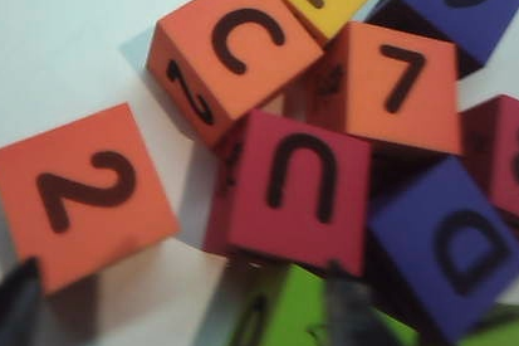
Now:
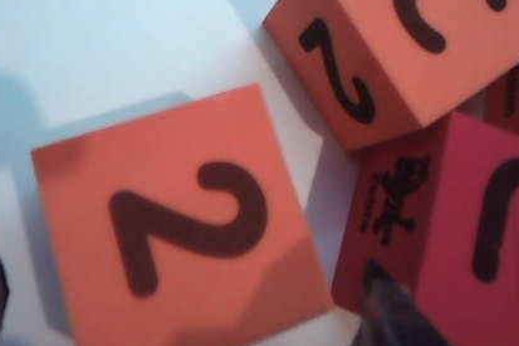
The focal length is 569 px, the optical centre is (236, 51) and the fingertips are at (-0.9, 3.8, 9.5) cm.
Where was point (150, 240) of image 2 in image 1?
[63, 200]
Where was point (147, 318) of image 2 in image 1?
[63, 246]
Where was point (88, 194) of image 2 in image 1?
[23, 176]
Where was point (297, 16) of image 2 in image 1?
[161, 60]
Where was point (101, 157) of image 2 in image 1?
[30, 154]
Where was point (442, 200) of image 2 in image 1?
[247, 163]
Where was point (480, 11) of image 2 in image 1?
[268, 47]
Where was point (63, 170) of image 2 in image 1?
[7, 164]
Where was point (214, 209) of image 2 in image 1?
[102, 179]
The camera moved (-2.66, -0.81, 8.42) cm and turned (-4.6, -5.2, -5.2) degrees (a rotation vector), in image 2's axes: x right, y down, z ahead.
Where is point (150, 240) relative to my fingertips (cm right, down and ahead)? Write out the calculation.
In image 1: (63, 200)
Lens distortion: small
With the camera's turn undone = (63, 200) rotated by (4.6, 5.2, 5.2) degrees = (110, 136)
Parallax in y = 136 - 240 = -104 px
Pixels from centre = 136 - 51 = 85 px
Depth = (focal length * move down - pixels from centre * move ahead) / parallax = (569 * (-0.81) - 85 * 8.42) / (-104) = (-460.89 - 715.7) / (-104) = -1176.59 / (-104) = 11.3 cm
Right of the camera = (x - centre x) * depth / focal length = (150 - 236) * 11.3 / 569 = -1.7 cm
Down from the camera = (y - centre y) * depth / focal length = (240 - 51) * 11.3 / 569 = 3.8 cm
Offset = (right, down, depth) - fingertips = (-1.7, 3.8, 11.3) - (-0.9, 3.8, 9.5) = (-0.8, 0.0, 1.8) cm
Between the fingers? no
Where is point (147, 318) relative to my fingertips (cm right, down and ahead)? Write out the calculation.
In image 1: (63, 246)
Lens distortion: small
With the camera's turn undone = (63, 246) rotated by (4.6, 5.2, 5.2) degrees = (107, 179)
Parallax in y = 179 - 318 = -139 px
Pixels from centre = 179 - 51 = 128 px
Depth = (focal length * move down - pixels from centre * move ahead) / parallax = (569 * (-0.81) - 128 * 8.42) / (-139) = (-460.89 - 1077.76) / (-139) = -1538.65 / (-139) = 11.1 cm
Right of the camera = (x - centre x) * depth / focal length = (147 - 236) * 11.1 / 569 = -1.7 cm
Down from the camera = (y - centre y) * depth / focal length = (318 - 51) * 11.1 / 569 = 5.2 cm
Offset = (right, down, depth) - fingertips = (-1.7, 5.2, 11.1) - (-0.9, 3.8, 9.5) = (-0.8, 1.4, 1.6) cm
Between the fingers? no
